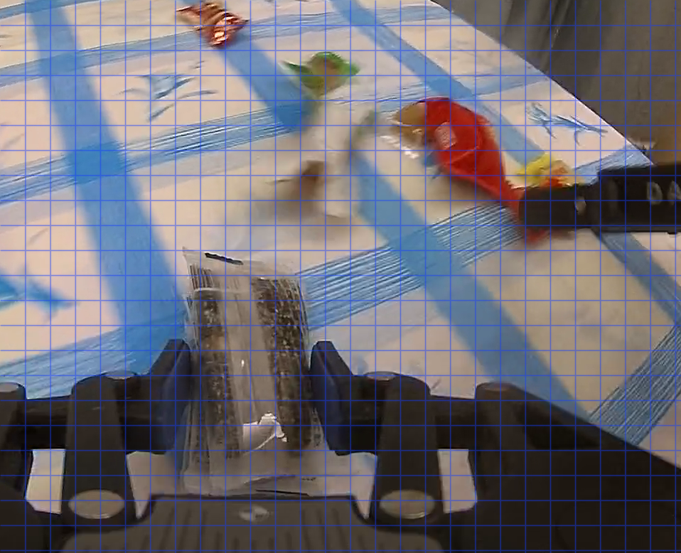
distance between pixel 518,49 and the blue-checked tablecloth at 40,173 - 136.7 cm
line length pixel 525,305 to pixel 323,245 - 9.4 cm
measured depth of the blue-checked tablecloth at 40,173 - 22.0 cm
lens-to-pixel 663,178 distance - 14.6 cm
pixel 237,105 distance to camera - 28.3 cm
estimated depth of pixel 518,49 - 129.4 cm
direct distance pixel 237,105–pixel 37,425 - 23.6 cm
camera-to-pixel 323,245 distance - 22.6 cm
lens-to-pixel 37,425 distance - 8.3 cm
